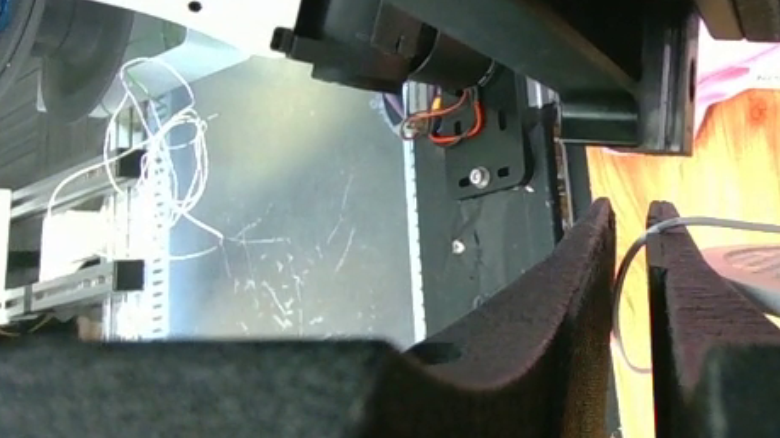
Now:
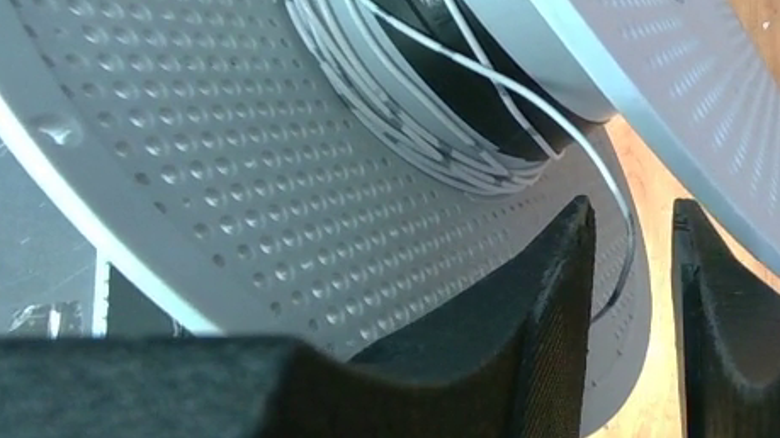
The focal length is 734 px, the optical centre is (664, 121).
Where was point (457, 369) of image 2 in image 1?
on the gripper
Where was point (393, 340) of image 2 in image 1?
on the gripper
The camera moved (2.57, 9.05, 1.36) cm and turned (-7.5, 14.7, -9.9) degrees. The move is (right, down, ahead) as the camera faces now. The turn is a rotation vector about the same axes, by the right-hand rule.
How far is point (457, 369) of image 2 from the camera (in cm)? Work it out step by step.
Same point in image 1: it moves with the camera, so can't triangulate
Depth: about 6.5 cm
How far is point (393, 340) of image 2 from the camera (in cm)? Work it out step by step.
Same point in image 1: it moves with the camera, so can't triangulate
Depth: about 7.7 cm
